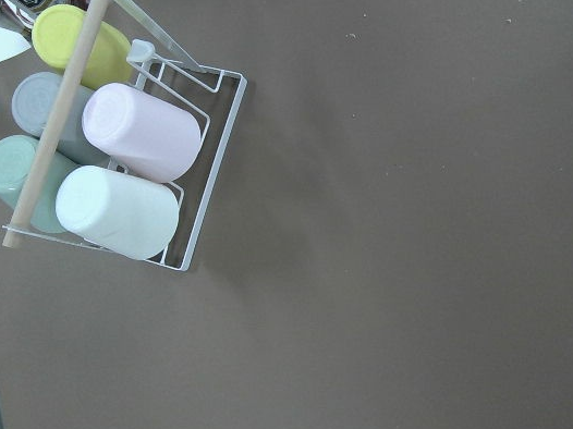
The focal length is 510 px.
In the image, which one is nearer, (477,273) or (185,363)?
(477,273)

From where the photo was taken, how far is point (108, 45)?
1.602 feet

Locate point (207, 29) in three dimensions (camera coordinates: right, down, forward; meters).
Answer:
(-0.093, -0.219, 0.608)

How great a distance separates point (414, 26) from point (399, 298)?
287 mm

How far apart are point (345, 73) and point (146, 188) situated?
0.810ft

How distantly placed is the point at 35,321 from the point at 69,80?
318 millimetres

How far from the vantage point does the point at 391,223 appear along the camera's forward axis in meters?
0.504

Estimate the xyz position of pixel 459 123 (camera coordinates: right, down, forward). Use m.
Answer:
(0.173, -0.091, 0.502)

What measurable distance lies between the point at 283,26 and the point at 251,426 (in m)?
0.434

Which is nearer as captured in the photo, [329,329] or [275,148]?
[329,329]

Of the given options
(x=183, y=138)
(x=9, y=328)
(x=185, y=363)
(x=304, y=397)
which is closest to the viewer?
(x=183, y=138)

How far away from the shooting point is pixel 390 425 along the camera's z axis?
0.471 metres

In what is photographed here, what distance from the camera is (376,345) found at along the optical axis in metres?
0.487

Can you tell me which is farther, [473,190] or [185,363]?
[185,363]

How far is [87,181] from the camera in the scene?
0.420 m

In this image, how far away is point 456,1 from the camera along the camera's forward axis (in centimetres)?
52.5

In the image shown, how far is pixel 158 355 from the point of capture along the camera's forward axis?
55.3cm

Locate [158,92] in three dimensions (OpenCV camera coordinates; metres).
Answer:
(-0.151, -0.145, 0.611)

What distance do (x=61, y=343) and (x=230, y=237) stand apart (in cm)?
23.5

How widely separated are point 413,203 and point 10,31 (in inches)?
26.77

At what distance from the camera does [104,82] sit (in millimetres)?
504

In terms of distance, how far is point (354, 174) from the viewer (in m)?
0.524

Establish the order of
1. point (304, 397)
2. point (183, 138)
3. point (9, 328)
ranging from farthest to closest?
point (9, 328) → point (304, 397) → point (183, 138)
